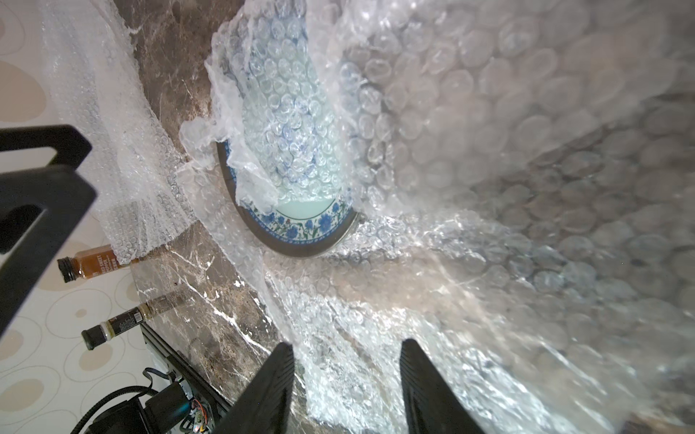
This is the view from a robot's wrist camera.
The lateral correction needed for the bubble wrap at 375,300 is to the right.
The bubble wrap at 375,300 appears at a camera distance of six inches.
